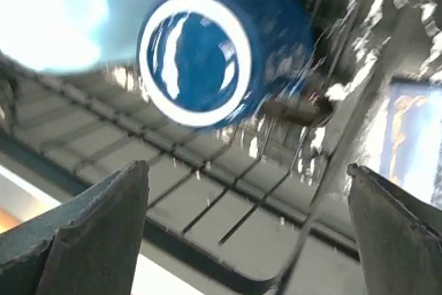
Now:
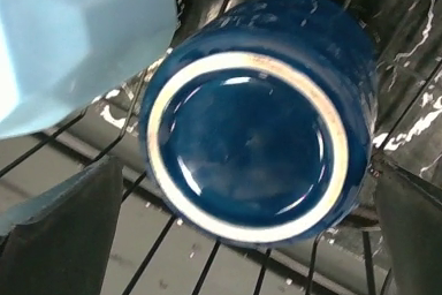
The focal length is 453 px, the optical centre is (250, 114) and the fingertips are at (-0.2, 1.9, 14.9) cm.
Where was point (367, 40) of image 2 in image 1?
[299, 10]
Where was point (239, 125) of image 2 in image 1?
[191, 44]
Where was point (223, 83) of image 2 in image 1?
[181, 19]
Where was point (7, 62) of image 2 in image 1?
[63, 12]
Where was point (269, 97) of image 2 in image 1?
[205, 25]
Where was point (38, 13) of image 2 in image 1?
out of view
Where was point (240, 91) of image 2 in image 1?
[190, 23]
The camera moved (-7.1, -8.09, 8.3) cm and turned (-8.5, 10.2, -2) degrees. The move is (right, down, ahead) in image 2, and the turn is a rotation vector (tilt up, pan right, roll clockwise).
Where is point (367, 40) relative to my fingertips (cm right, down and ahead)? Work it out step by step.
Same point in image 1: (299, 10)
Lens distortion: small
With the camera's turn undone = (299, 10) rotated by (8.5, -10.2, 2) degrees = (223, -63)
Parallax in x = 223 - 367 = -144 px
Pixels from centre = 223 - 250 = -27 px
Depth = (focal length × move right - pixels from centre × move ahead) / parallax = (453 × (-7.1) - (-27) × 8.3) / (-144) = (-3216.3 - (-224.1)) / (-144) = -2992.2 / (-144) = 20.8 cm
Right of the camera = (x - centre x) × depth / focal length = (367 - 250) × 20.8 / 453 = 5.4 cm
Down from the camera = (y - centre y) × depth / focal length = (40 - 114) × 20.8 / 453 = -3.4 cm
From the fingertips = (right, down, depth) - fingertips = (5.4, -3.4, 20.8) - (-0.2, 1.9, 14.9) = (5.6, -5.3, 5.9) cm
Between the fingers? no
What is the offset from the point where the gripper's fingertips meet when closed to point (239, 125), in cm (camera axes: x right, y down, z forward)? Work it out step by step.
Same point in image 1: (191, 44)
Lens distortion: small
With the camera's turn undone = (191, 44) rotated by (8.5, -10.2, 2) degrees = (106, -35)
Parallax in y = -35 - 125 = -160 px
Pixels from centre = -35 - 114 = -149 px
Depth = (focal length × move down - pixels from centre × move ahead) / parallax = (453 × (-8.09) - (-149) × 8.3) / (-160) = (-3664.77 - (-1236.7)) / (-160) = -2428.07 / (-160) = 15.2 cm
Right of the camera = (x - centre x) × depth / focal length = (239 - 250) × 15.2 / 453 = -0.4 cm
Down from the camera = (y - centre y) × depth / focal length = (125 - 114) × 15.2 / 453 = 0.4 cm
From the fingertips = (right, down, depth) - fingertips = (-0.4, 0.4, 15.2) - (-0.2, 1.9, 14.9) = (-0.2, -1.5, 0.3) cm
Between the fingers? maybe
